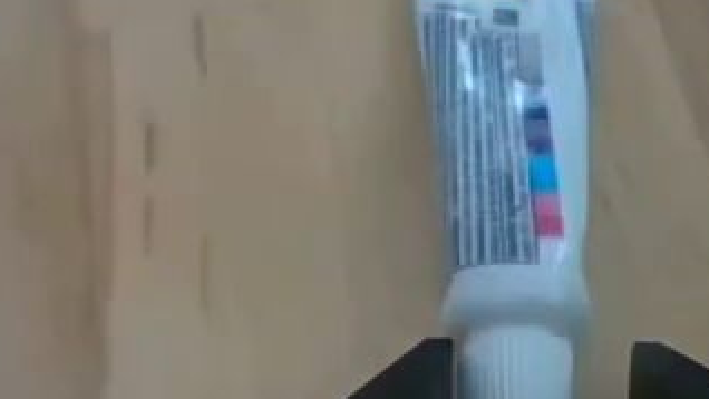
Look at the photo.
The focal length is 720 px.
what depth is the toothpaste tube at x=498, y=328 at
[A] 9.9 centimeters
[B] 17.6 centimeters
[A] 9.9 centimeters
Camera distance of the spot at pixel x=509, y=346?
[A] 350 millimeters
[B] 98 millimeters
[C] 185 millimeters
[B] 98 millimeters
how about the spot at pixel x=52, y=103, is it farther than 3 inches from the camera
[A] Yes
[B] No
[A] Yes
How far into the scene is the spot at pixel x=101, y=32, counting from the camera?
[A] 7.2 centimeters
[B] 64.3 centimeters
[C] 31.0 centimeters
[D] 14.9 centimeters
[D] 14.9 centimeters
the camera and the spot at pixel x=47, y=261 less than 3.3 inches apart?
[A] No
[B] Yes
[A] No
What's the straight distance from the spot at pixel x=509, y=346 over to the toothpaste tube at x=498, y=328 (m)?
0.003 meters
